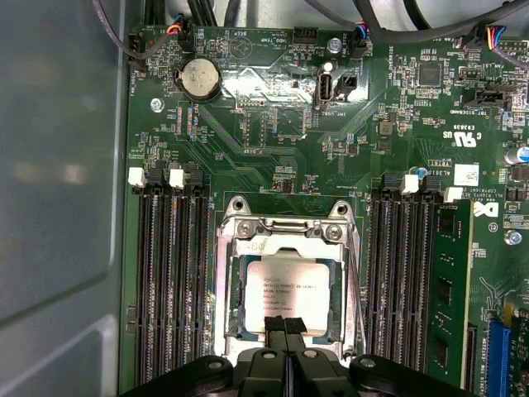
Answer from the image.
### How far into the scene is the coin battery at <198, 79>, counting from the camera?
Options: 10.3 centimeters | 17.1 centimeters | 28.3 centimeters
17.1 centimeters

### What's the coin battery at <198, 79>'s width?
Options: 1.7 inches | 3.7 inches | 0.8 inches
0.8 inches

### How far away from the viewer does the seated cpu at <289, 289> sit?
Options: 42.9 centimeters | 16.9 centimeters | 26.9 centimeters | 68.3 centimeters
16.9 centimeters

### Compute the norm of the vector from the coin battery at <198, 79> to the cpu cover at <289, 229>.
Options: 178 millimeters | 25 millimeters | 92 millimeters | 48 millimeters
92 millimeters

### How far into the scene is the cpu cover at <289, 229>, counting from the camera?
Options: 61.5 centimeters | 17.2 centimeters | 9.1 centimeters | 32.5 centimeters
17.2 centimeters

